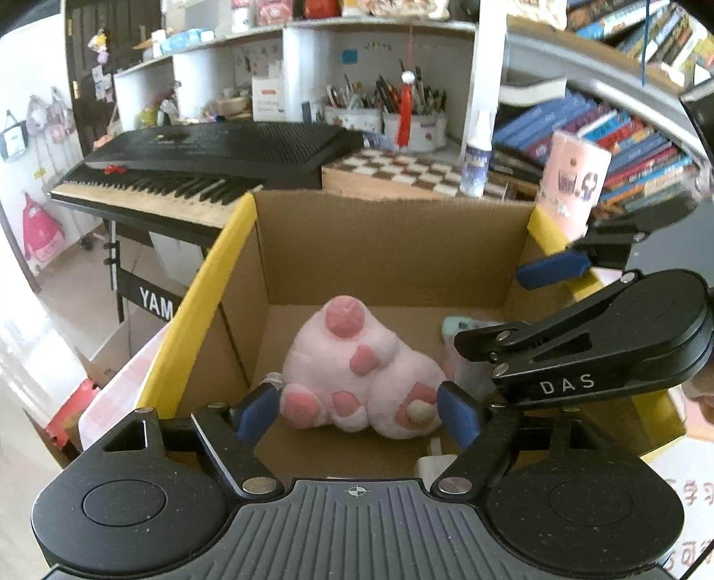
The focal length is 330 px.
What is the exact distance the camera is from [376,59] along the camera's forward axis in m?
0.68

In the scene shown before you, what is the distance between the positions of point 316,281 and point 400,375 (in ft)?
0.46

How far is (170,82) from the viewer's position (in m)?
0.90

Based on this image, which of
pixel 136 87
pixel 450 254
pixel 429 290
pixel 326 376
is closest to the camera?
pixel 326 376

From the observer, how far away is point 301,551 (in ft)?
0.14

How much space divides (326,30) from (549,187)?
651mm

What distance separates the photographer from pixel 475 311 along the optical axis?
31.2cm

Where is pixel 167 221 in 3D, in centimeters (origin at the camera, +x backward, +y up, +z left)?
(-45.7, 13.8, 30.6)

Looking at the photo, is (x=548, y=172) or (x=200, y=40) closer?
(x=548, y=172)

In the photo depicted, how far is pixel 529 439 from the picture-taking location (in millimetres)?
83

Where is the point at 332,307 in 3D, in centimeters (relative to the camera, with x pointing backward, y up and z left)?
(-18.5, 0.0, 1.5)

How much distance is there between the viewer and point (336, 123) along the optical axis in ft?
2.23

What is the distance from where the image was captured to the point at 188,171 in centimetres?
55.0

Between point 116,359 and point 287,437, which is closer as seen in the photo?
point 287,437

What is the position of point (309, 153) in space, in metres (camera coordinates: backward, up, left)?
(-0.522, 0.262, 0.086)

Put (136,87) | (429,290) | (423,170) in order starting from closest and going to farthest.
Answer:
(429,290), (423,170), (136,87)

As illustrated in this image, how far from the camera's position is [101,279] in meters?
1.52

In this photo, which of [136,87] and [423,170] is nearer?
[423,170]

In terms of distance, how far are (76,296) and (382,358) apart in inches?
81.72

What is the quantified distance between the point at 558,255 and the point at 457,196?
0.27 meters

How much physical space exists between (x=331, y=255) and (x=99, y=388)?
967mm

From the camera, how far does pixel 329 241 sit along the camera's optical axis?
0.27 metres

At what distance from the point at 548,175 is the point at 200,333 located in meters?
0.44
